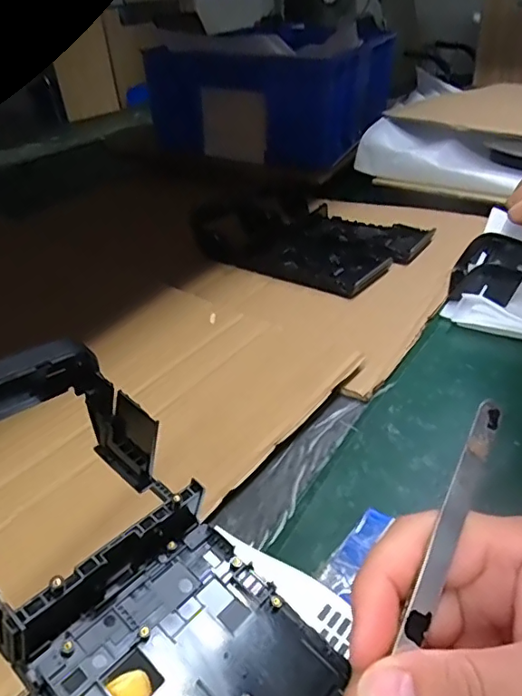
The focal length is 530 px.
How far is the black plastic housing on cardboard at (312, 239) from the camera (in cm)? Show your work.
Endpoints: (199, 207), (410, 262)
Real span ≈ 24.3 cm
Span in the image = sqrt((410 - 199)^2 + (262 - 207)^2) = 218 px
Depth = focal length * real span / span in the image = 530 * 24.3 / 218 = 59.1 cm
